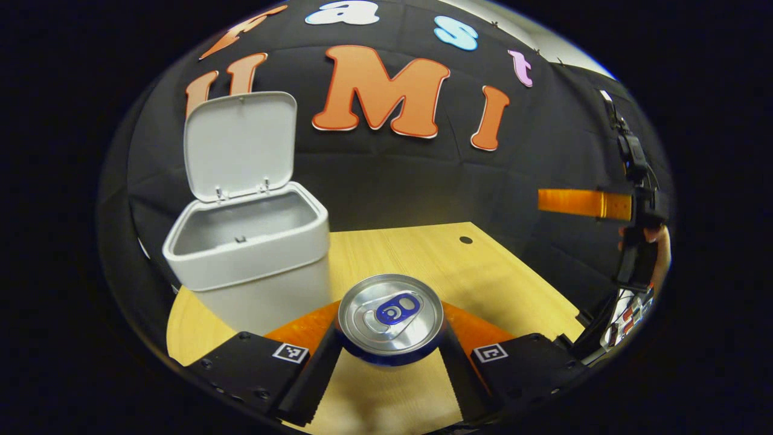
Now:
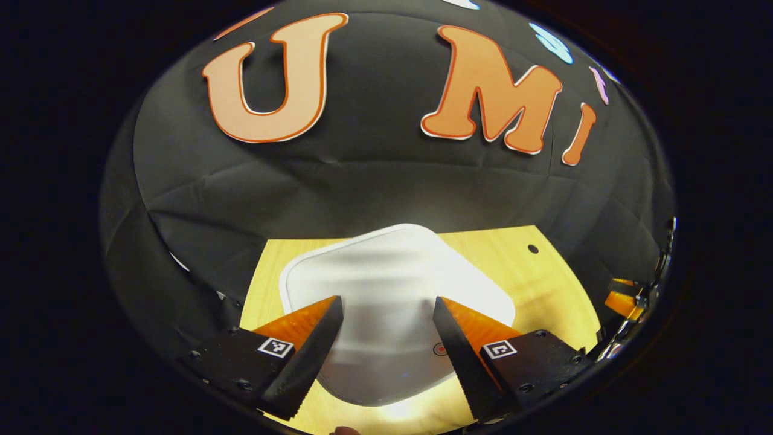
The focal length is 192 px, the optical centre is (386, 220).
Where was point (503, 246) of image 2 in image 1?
[428, 237]
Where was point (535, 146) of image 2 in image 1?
[428, 130]
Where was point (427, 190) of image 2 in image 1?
[331, 179]
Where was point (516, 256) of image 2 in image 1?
[445, 247]
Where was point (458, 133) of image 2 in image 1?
[344, 125]
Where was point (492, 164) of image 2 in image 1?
[387, 150]
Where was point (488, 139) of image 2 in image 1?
[373, 127]
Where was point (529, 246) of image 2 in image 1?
[461, 238]
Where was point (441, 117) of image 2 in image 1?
[327, 114]
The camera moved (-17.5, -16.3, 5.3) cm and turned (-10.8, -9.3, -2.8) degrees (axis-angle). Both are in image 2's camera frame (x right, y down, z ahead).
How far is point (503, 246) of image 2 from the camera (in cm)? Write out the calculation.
Match in image 1: (428, 237)
Lens distortion: too large to triangulate
Depth by eye ≈ 65.7 cm
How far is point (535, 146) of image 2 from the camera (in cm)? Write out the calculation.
Match in image 1: (428, 130)
Lens distortion: too large to triangulate
Depth by eye ≈ 36.0 cm
